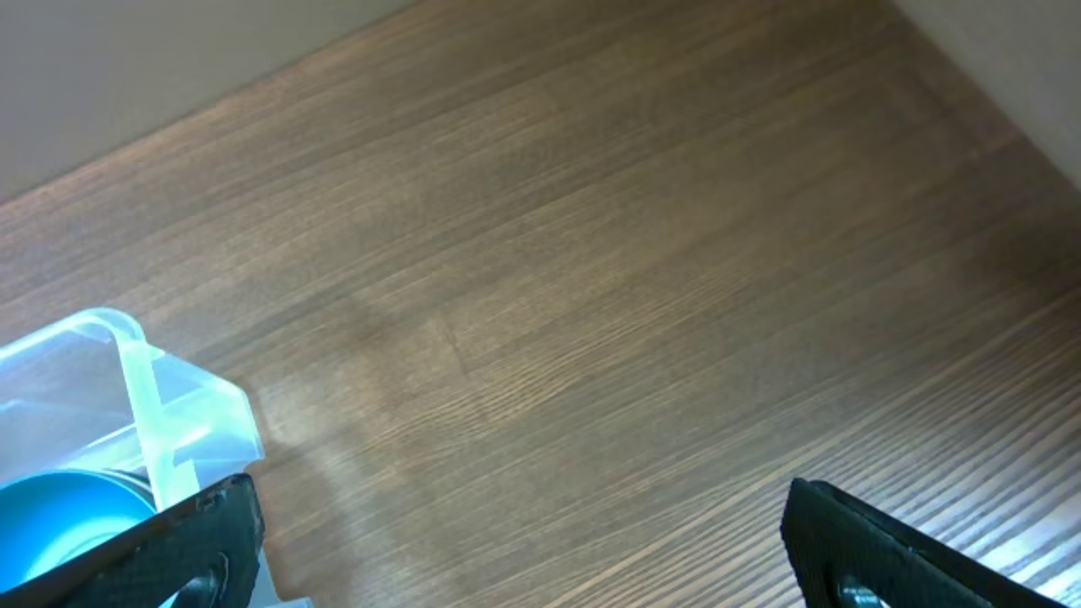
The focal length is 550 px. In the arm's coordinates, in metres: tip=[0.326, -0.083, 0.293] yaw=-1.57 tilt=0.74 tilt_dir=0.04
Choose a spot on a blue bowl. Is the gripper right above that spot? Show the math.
Blue bowl: pixel (70, 509)
Spot straight below the gripper: (551, 483)
Gap right in the image ≈ -0.310 m
Gap up in the image ≈ -0.019 m
Image right, in the arm's axes = (cos(yaw), sin(yaw)) = (cos(-1.57), sin(-1.57)) = (0.001, -1.000)
Image up, in the arm's axes = (-sin(yaw), cos(yaw)) = (1.000, 0.001)
Move = gap right × image right + gap up × image up = -0.310 × (0.001, -1.000) + (-0.019) × (1.000, 0.001) = (-0.019, 0.310) m
Target = tip + move = (0.326, -0.083) + (-0.019, 0.310) = (0.307, 0.227) m
Length of the move = √((-0.019)² + 0.310²) = 0.311 m
Lined up (within 0.02 m)? 0.311 ≥ 0.02, so no
